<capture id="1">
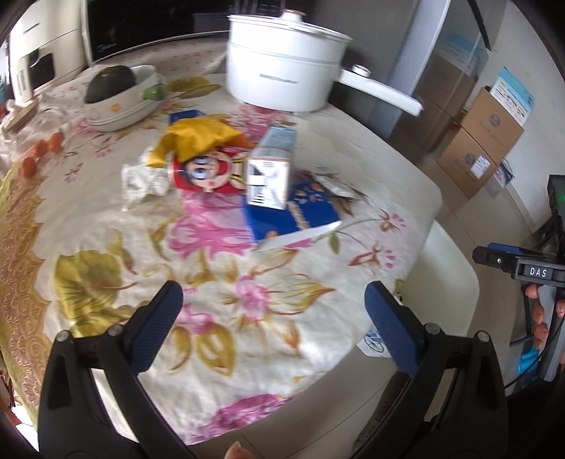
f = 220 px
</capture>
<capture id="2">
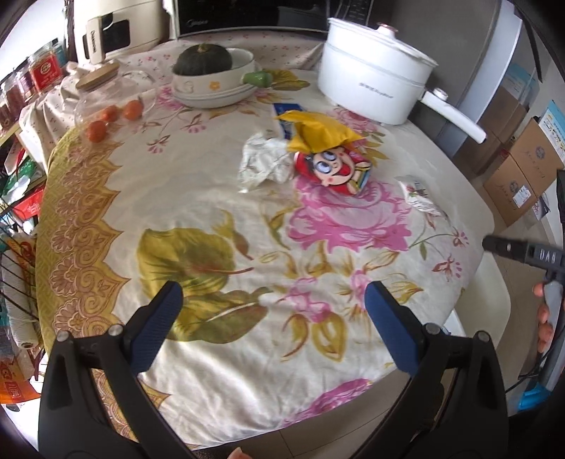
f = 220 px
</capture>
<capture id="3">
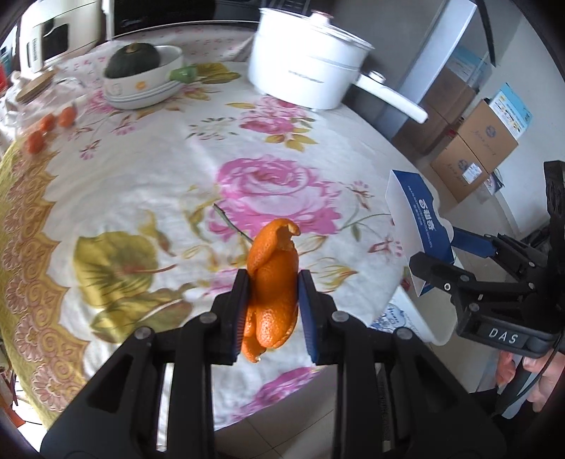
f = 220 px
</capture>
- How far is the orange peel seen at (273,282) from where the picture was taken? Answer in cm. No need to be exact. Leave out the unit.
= 10
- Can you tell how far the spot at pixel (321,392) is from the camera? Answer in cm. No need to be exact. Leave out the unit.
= 40
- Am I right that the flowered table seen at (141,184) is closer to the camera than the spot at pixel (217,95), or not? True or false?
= True.
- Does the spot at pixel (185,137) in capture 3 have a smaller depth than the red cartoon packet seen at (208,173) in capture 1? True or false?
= False.
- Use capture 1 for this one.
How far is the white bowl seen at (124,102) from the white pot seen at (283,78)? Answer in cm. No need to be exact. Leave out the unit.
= 26
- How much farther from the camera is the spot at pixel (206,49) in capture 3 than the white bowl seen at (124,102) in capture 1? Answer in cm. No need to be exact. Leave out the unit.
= 14
